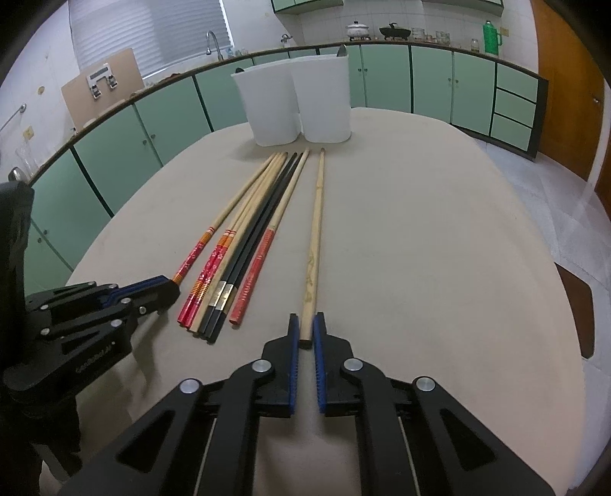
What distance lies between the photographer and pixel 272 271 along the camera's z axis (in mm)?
155

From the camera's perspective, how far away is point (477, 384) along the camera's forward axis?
8.3cm

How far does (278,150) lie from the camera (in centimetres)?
29.0

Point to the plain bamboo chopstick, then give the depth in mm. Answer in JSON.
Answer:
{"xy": [315, 237], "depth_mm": 166}

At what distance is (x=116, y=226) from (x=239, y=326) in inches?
11.49

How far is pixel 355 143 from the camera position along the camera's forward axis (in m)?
0.271

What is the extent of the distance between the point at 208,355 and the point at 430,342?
125 mm

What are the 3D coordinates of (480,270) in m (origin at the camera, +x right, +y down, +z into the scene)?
(0.117, 0.007, 0.125)

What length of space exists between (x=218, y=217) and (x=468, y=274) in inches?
8.29

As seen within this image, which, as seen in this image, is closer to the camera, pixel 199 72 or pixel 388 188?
pixel 388 188

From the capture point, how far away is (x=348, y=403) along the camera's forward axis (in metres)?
0.062

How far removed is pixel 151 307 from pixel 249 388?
107 mm

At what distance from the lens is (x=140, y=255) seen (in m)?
0.199

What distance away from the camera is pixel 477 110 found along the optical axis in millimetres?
1196

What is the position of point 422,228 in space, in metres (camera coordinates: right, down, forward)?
(0.087, -0.023, 0.158)

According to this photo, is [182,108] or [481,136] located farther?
[481,136]

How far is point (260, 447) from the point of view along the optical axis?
0.277ft

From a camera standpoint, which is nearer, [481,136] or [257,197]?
[257,197]
